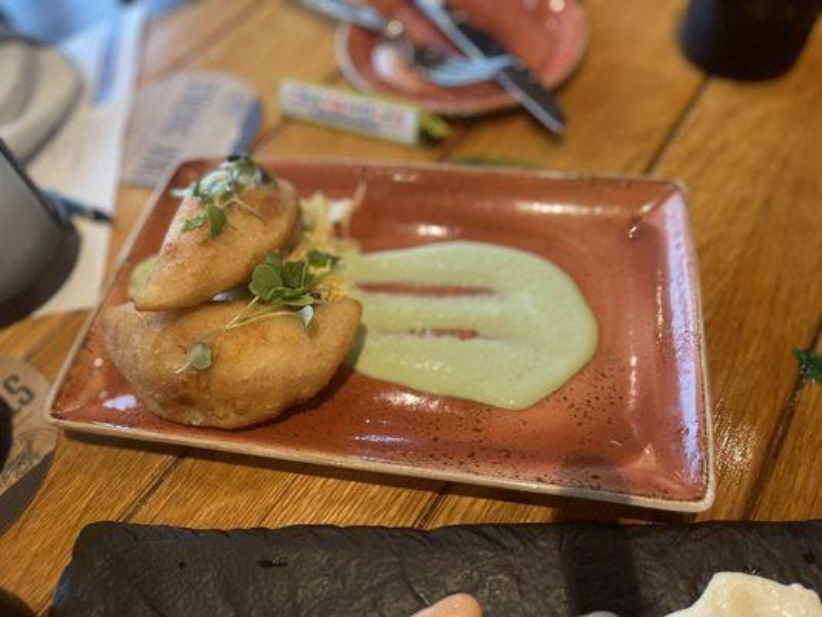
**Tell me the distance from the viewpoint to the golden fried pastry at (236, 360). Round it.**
45 centimeters

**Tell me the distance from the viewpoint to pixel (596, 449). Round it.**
45 centimeters

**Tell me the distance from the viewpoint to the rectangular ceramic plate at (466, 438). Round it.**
46 centimeters

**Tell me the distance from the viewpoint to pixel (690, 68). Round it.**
63 centimeters

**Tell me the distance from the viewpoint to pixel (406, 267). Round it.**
53 centimeters

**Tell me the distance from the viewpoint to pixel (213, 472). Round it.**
47 centimeters

